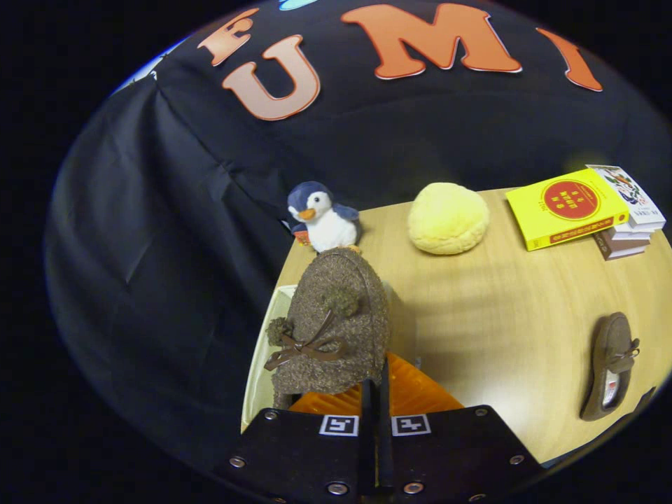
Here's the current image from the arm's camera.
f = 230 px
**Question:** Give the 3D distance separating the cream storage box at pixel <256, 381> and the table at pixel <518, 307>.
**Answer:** 17.7 in

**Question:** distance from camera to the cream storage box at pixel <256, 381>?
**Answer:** 10.7 in

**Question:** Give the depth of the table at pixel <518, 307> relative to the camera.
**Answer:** 11.6 in

